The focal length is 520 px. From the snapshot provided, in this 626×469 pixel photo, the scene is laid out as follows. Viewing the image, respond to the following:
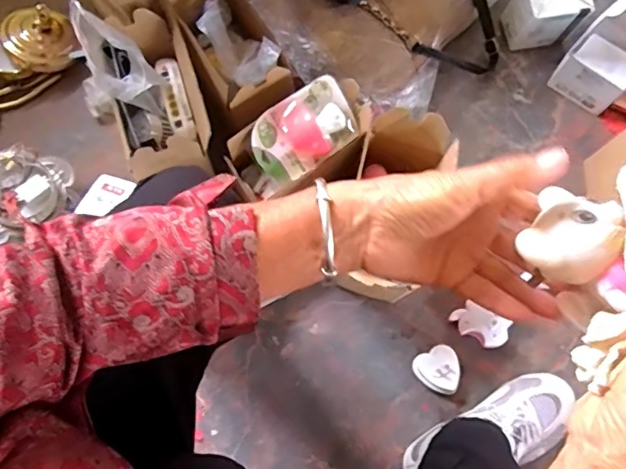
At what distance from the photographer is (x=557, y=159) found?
268 millimetres

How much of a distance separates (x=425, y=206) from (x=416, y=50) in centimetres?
64.1

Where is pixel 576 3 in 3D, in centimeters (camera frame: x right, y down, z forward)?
(41.9, -36.9, 86.0)

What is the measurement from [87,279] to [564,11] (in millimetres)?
865

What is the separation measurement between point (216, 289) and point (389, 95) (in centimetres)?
60.9

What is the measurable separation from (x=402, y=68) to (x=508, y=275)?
22.87 inches

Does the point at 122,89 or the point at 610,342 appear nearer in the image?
the point at 610,342

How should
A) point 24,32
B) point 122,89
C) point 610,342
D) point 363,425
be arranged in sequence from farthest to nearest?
point 24,32 → point 363,425 → point 122,89 → point 610,342

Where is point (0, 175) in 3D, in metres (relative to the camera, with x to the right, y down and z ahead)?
(-0.454, -0.086, 0.740)

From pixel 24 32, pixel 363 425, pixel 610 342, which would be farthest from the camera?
pixel 24 32

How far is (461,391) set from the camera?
2.517 feet

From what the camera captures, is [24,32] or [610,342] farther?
[24,32]

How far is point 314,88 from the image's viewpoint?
2.333 feet

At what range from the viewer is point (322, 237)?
12.02 inches

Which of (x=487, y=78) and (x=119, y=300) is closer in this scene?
(x=119, y=300)

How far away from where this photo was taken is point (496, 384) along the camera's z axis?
76.2cm

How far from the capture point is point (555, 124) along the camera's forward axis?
88.7 cm

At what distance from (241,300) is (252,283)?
13 millimetres

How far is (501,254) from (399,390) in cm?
47.6

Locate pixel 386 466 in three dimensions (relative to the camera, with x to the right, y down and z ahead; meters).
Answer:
(0.101, 0.322, 0.734)

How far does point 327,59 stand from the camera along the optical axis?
0.800 meters

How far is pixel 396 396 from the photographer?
2.503 feet

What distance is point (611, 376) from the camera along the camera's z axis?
0.876 ft
